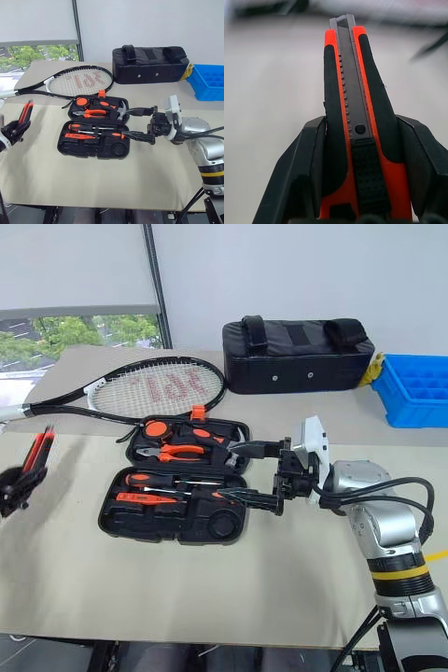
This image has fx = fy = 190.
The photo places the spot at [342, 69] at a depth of 11.4 cm.
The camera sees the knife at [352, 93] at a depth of 10.4 cm.
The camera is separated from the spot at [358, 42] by 12.0 cm.
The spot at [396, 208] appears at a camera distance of 6.9 cm.
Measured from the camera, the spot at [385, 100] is 9.5 cm away.
